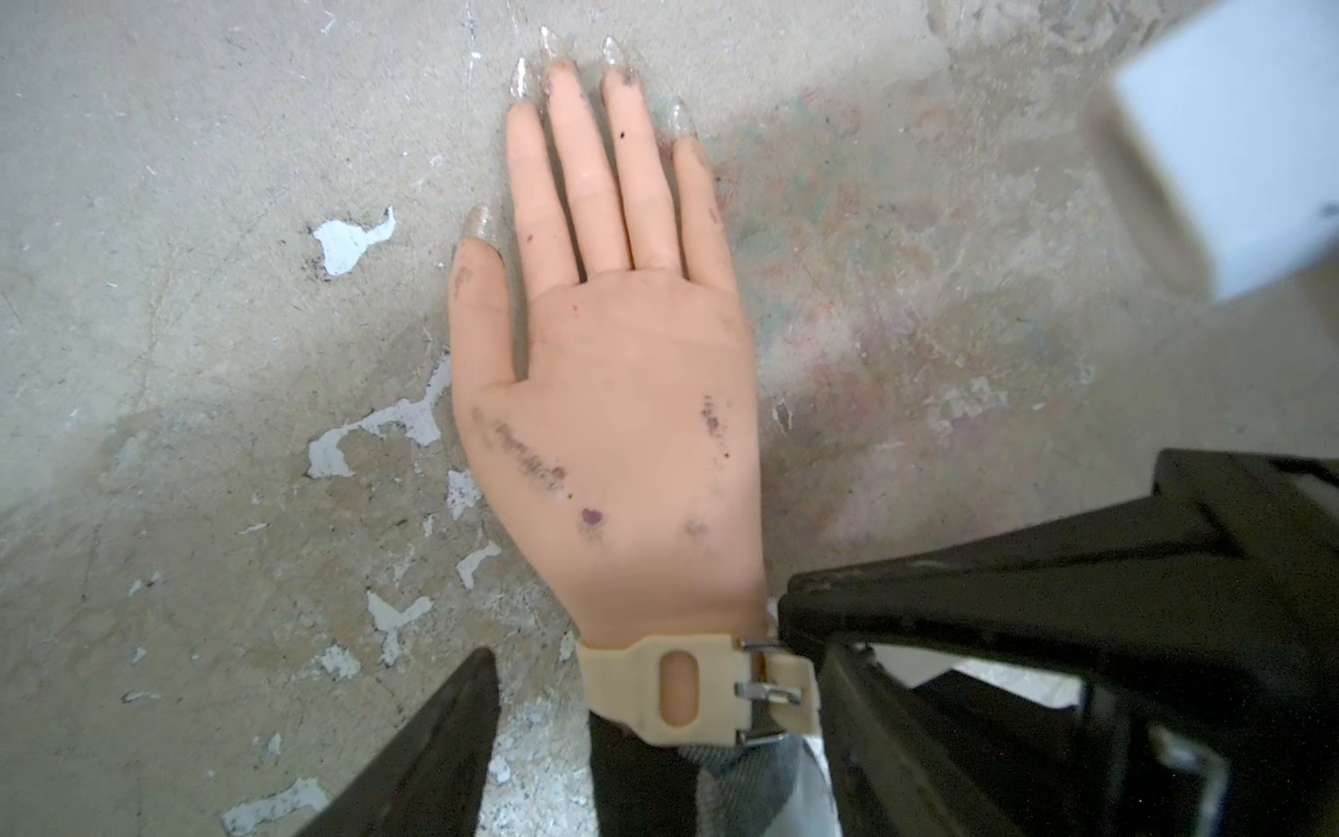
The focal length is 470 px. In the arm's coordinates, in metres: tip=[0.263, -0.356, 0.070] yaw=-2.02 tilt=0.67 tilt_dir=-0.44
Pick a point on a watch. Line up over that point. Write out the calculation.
Watch: at (623, 689)
Spot straight below the gripper: (665, 661)
Offset right in the picture ≈ -0.009 m
Offset up in the picture ≈ -0.007 m
Picture right, in the arm's axes = (cos(yaw), sin(yaw)) = (cos(-2.02), sin(-2.02)) = (-0.434, -0.901)
Picture up, in the arm's axes = (-sin(yaw), cos(yaw)) = (0.901, -0.434)
Move = offset right · picture right + offset up · picture up = -0.009 · (-0.434, -0.901) + (-0.007) · (0.901, -0.434) = (-0.002, 0.011) m
New position = tip + move = (0.263, -0.356) + (-0.002, 0.011) = (0.261, -0.345) m
Distance to move = √((-0.002)² + 0.011²) = 0.011 m
Lined up already (within 0.02 m)? 0.011 < 0.02, so yes
